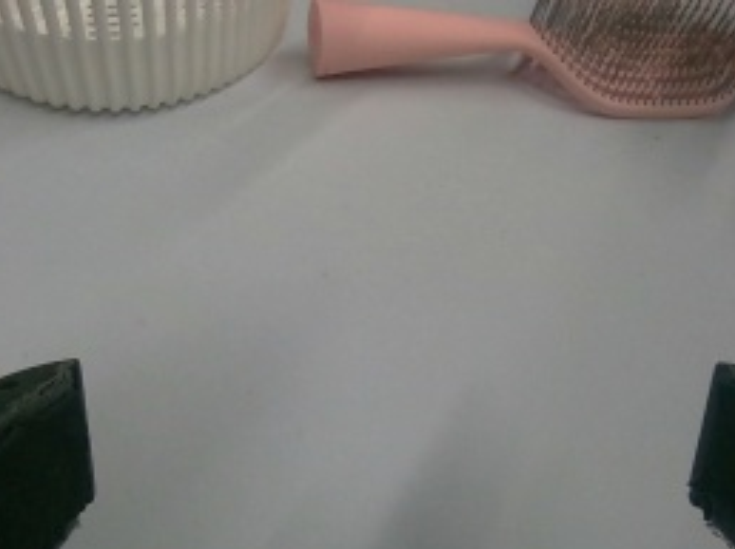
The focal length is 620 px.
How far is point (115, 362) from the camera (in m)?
0.172
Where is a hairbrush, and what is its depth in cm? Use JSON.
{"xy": [648, 58], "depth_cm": 30.9}
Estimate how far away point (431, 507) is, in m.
0.160
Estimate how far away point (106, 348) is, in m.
0.174
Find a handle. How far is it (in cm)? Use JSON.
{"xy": [363, 35], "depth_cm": 25.6}
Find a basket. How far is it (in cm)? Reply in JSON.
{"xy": [103, 55], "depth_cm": 21.2}
